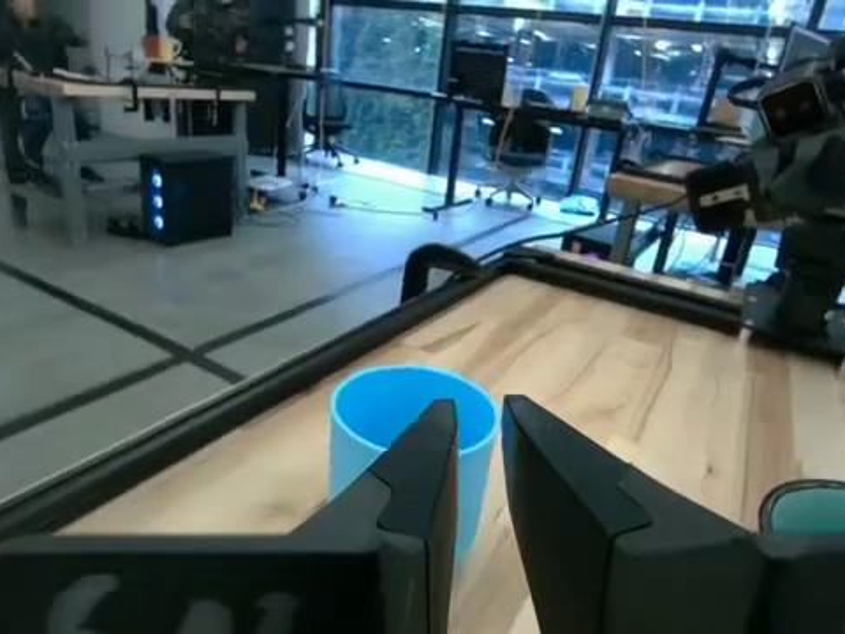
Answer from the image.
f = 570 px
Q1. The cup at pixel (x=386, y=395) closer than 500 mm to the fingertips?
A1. yes

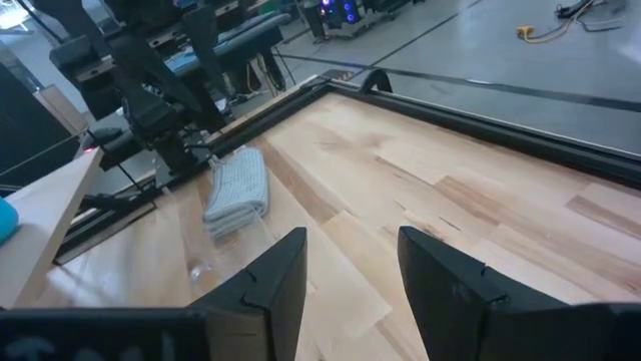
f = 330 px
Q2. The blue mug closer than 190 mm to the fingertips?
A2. no

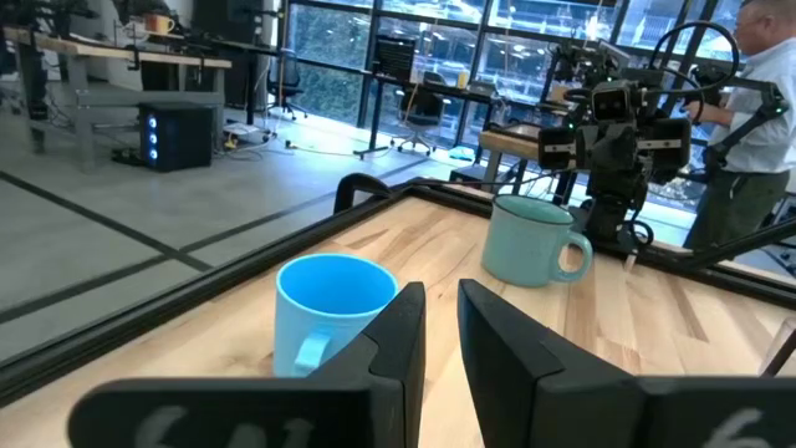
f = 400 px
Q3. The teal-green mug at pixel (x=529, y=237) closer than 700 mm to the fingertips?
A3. yes

